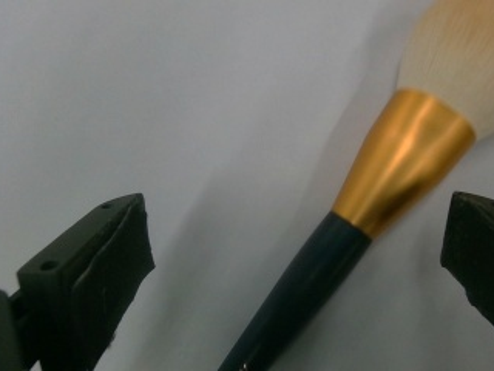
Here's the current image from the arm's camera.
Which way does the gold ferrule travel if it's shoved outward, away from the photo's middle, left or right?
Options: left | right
right
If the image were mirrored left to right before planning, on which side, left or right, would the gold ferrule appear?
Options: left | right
left
